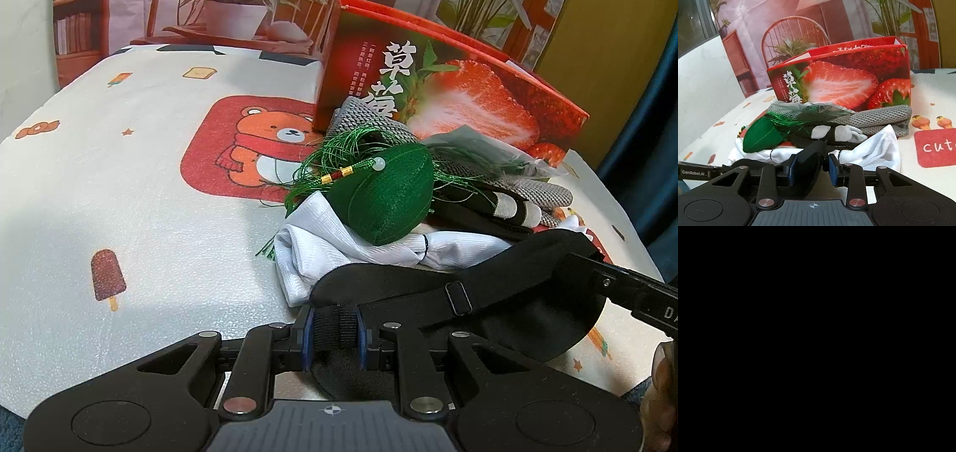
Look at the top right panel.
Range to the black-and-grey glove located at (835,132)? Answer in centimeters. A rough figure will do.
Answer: ~22 centimeters
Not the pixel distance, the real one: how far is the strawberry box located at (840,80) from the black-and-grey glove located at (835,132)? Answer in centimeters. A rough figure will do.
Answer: ~11 centimeters
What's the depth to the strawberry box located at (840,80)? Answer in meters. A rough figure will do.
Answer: ~0.29 meters
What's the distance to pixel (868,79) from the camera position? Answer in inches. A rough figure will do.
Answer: ~10 inches
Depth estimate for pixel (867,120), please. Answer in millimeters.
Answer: ~238 millimeters
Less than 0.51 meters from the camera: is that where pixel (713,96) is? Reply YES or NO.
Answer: NO
